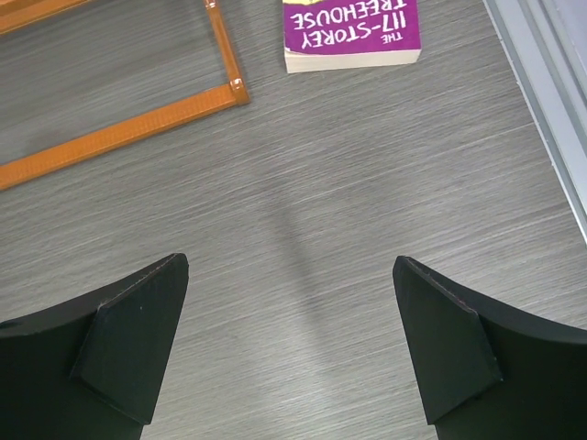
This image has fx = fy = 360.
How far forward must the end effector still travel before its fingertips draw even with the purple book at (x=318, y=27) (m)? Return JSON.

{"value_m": 0.275}

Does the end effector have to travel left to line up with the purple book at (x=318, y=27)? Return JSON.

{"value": false}

